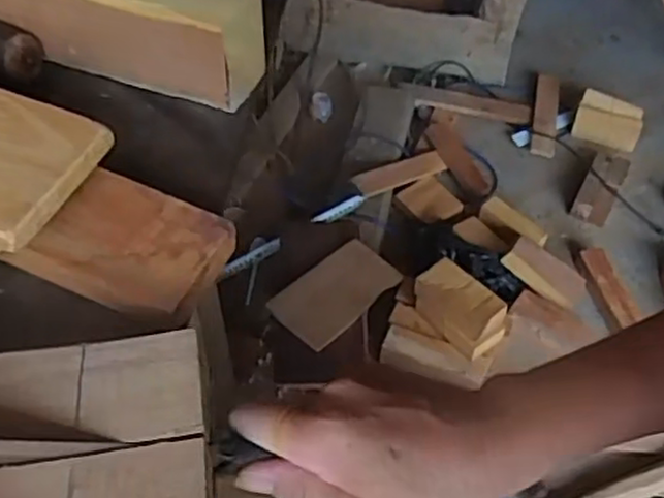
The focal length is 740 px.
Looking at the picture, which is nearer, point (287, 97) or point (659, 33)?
point (287, 97)

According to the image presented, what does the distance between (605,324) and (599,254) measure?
0.16 m

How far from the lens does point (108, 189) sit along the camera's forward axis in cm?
39.8

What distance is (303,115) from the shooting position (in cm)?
162.0

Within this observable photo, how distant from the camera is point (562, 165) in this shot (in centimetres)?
156.4

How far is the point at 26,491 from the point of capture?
0.29 metres

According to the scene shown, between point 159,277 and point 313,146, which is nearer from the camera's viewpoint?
point 159,277

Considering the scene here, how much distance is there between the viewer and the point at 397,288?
48.21 inches

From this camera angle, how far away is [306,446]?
1.013 ft

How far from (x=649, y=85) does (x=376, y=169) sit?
0.81 metres

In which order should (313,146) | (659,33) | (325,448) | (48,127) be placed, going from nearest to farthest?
(325,448) → (48,127) → (313,146) → (659,33)

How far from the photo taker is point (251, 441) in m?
0.32

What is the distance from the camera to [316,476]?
0.31m

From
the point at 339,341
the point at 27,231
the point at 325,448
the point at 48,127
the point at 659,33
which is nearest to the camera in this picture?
the point at 325,448

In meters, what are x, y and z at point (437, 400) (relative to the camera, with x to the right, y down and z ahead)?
(0.048, 0.069, 0.330)

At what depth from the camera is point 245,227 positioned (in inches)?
53.67

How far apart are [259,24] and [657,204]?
122.4cm

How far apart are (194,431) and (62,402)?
0.06 metres

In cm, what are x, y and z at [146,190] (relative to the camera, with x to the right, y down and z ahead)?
(-9.7, -3.1, 40.0)

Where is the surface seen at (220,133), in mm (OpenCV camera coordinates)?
(-68, -71, 468)

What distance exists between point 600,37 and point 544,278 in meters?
0.94

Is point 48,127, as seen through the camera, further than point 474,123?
No

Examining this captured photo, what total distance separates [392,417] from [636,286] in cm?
113.9
